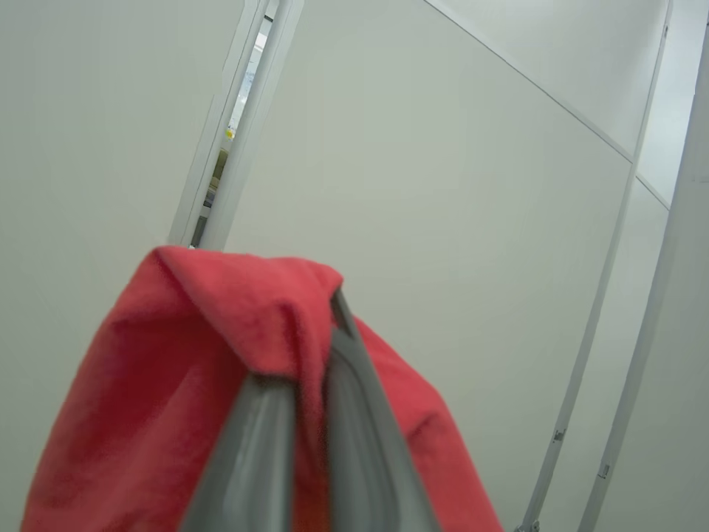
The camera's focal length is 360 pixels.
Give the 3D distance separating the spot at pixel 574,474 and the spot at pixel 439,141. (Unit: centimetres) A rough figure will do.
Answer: 97 cm.
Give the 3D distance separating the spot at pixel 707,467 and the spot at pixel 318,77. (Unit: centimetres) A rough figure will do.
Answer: 108 cm.
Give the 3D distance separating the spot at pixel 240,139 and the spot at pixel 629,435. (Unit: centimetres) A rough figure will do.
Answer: 111 cm.
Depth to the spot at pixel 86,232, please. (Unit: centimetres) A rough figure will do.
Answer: 42 cm.
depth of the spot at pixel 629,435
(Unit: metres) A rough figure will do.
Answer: 0.93 m.
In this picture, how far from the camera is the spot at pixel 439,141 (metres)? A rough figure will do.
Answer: 0.71 m.
